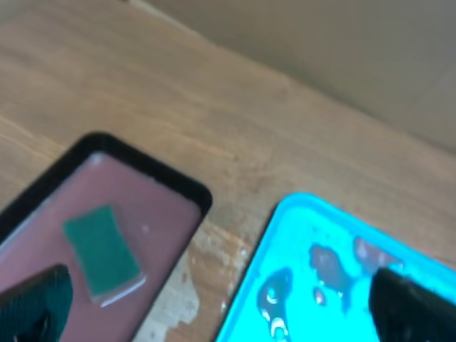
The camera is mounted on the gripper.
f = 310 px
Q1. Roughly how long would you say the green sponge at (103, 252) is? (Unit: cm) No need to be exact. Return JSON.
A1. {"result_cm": 9}

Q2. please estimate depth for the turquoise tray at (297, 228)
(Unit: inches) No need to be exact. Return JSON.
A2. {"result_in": 17}

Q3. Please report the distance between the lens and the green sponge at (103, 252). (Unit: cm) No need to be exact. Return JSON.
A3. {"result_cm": 32}

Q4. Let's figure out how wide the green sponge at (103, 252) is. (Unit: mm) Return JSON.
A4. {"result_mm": 50}

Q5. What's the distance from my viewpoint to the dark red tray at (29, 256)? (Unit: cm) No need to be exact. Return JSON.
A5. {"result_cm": 33}

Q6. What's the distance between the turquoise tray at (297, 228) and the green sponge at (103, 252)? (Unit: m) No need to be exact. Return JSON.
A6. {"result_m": 0.25}

